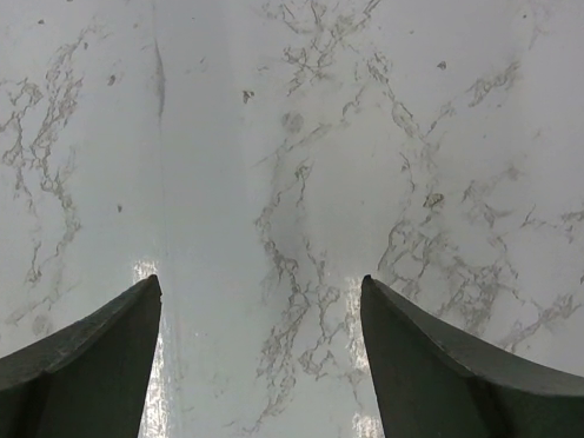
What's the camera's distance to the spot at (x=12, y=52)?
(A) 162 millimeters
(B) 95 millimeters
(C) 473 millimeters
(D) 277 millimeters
D
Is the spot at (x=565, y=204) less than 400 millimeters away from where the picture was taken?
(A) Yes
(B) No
A
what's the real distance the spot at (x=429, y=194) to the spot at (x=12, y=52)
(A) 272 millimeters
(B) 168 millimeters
A
